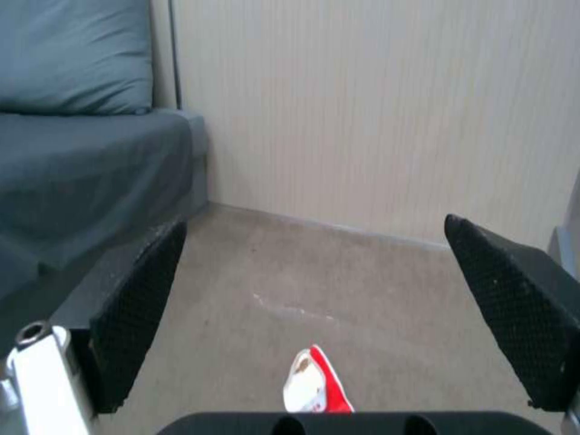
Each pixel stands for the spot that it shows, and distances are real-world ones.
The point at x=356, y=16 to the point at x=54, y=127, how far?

91.1 centimeters

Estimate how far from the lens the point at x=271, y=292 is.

82.2 centimeters

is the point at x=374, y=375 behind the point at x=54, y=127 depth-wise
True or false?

False

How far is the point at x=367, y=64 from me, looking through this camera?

93.7 centimeters

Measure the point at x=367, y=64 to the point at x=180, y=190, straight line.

70.9 centimeters

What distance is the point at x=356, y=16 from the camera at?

90.6 centimeters

